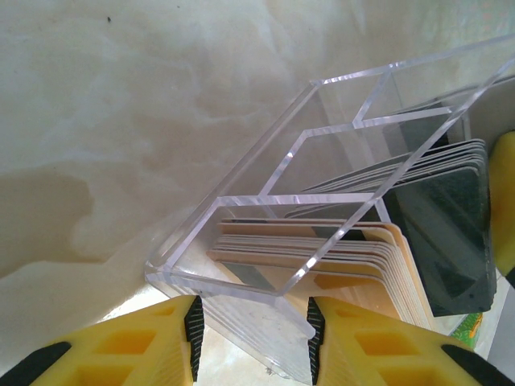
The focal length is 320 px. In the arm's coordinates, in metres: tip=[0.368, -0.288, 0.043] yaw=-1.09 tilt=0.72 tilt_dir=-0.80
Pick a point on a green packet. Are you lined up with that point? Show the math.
Green packet: at (465, 333)
Where the gripper would land if lowered vertically: (254, 311)
Error right in the picture ≈ 0.270 m
Error up in the picture ≈ -0.149 m
Picture right, in the arm's axes = (cos(yaw), sin(yaw)) = (cos(-1.09), sin(-1.09)) = (0.462, -0.887)
Picture up, in the arm's axes = (-sin(yaw), cos(yaw)) = (0.887, 0.462)
Move = error right · picture right + error up · picture up = 0.270 · (0.462, -0.887) + (-0.149) · (0.887, 0.462) = (-0.007, -0.308) m
Goal = tip + move = (0.368, -0.288) + (-0.007, -0.308) = (0.361, -0.596) m
Distance to move = √((-0.007)² + (-0.308)²) = 0.308 m
Lined up (within 0.02 m)? 0.308 ≥ 0.02, so no
